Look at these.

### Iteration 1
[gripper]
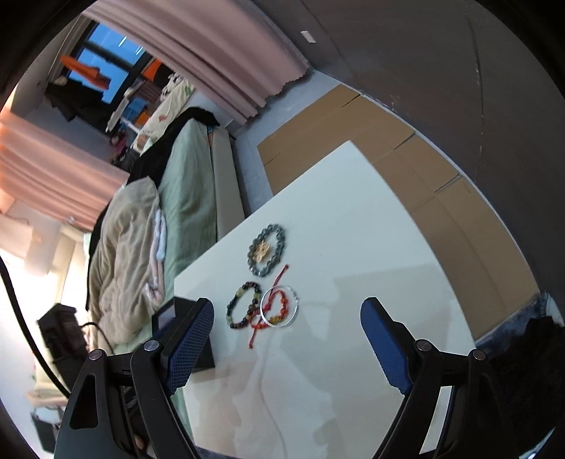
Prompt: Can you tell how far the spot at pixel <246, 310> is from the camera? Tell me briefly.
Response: Somewhere near 28.2 centimeters.

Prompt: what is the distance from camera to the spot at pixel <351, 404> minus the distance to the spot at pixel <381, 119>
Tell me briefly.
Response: -61.6 centimeters.

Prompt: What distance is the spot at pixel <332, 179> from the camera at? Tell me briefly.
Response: Depth: 26.4 centimeters.

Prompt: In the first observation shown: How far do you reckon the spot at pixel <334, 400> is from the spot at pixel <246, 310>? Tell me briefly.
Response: About 16.3 centimeters.


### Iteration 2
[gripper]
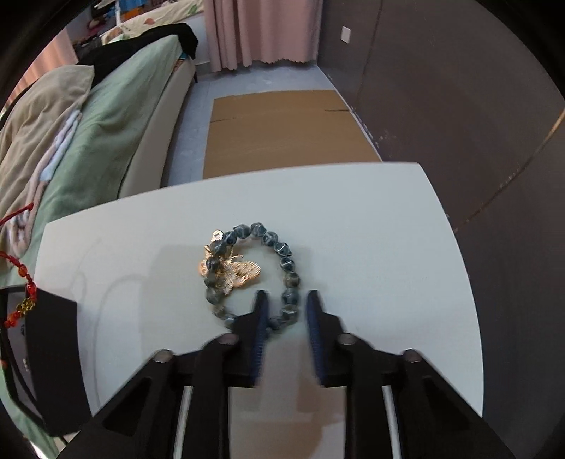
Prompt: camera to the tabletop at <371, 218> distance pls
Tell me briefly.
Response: About 14.8 centimeters from the camera.

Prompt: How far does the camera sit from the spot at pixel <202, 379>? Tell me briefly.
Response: 5.5 centimeters.

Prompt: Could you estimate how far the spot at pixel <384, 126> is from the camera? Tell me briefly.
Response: About 69.1 centimeters.

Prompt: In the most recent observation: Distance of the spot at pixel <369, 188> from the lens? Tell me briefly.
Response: The spot at pixel <369, 188> sits about 15.9 centimeters away.


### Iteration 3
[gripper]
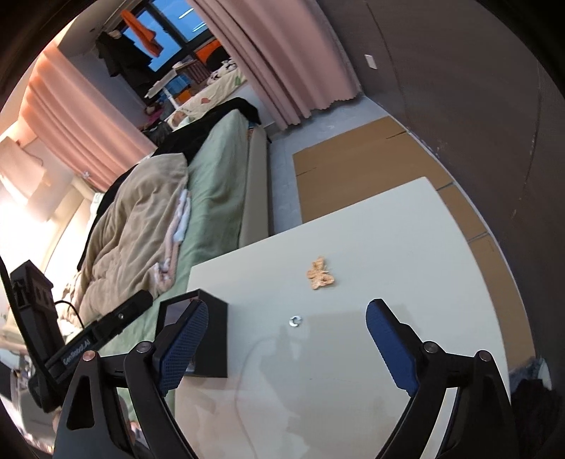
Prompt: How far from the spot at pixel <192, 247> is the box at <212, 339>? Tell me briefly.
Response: About 27.9 centimeters, straight-line.

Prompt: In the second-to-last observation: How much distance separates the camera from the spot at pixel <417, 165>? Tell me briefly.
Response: Roughly 17.1 centimeters.

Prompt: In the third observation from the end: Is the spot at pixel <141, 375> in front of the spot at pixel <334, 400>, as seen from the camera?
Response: yes


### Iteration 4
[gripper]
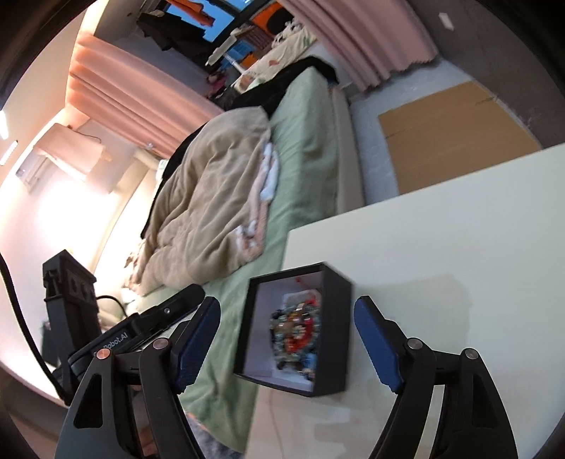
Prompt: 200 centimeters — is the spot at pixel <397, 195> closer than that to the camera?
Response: yes

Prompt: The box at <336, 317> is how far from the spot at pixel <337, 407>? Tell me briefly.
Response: approx 9.5 centimeters

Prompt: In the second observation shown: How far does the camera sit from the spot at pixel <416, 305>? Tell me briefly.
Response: Depth: 12.3 centimeters.

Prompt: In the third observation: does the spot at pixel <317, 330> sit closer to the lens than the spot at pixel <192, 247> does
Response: yes

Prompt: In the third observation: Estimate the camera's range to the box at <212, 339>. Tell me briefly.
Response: It's 25.3 centimeters away.

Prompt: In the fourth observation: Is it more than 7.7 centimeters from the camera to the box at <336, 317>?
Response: yes

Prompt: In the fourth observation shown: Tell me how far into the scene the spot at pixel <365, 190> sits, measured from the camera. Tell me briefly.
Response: Estimated at 86.6 centimeters.

